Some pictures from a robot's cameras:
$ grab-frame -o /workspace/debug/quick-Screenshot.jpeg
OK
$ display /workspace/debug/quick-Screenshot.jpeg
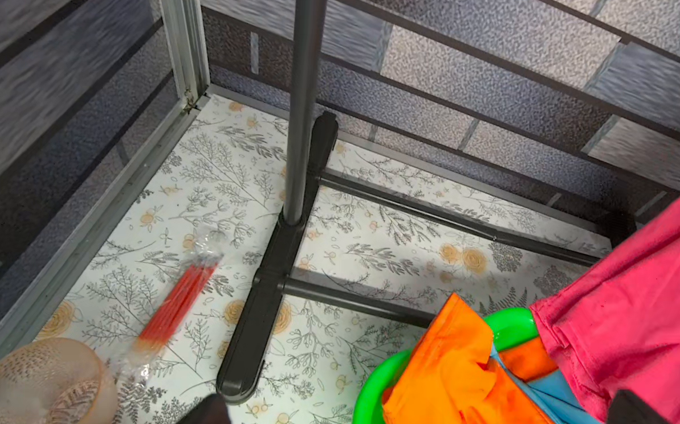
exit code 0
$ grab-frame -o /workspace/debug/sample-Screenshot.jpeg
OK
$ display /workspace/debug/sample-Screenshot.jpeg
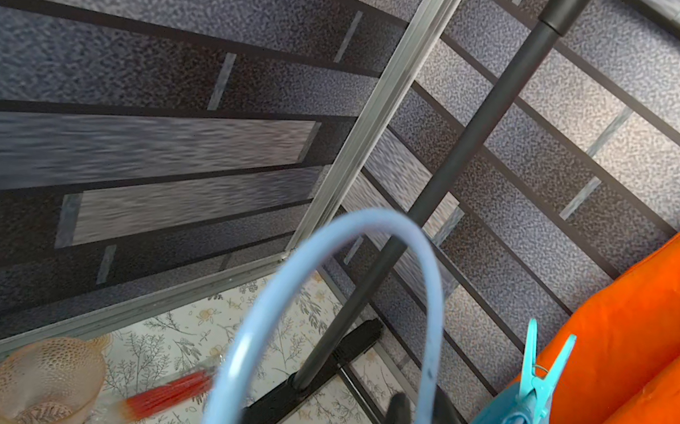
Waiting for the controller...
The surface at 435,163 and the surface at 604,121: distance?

roughly 255 mm

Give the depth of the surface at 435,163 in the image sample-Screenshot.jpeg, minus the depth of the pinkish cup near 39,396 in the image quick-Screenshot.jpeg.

246 mm

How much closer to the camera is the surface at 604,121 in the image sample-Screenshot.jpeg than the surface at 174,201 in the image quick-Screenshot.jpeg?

112 mm

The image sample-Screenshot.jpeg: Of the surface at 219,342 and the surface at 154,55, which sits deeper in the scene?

the surface at 219,342

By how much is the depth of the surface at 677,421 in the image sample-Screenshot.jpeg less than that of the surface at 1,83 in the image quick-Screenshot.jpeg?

115 mm

